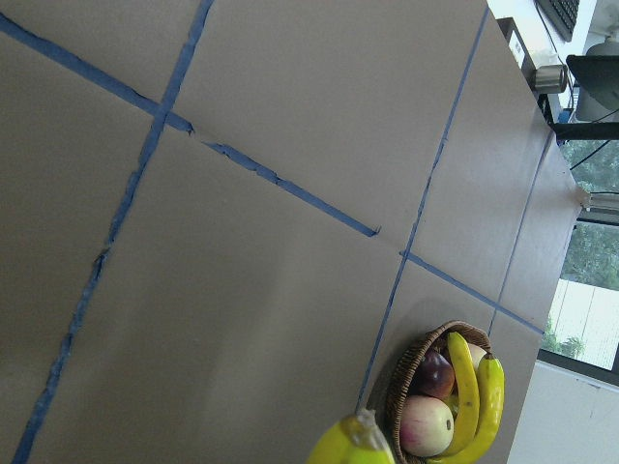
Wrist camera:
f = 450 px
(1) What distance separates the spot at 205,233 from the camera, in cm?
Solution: Approximately 38.0cm
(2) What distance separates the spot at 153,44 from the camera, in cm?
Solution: Approximately 32.1cm
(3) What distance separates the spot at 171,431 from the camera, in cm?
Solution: Approximately 38.9cm
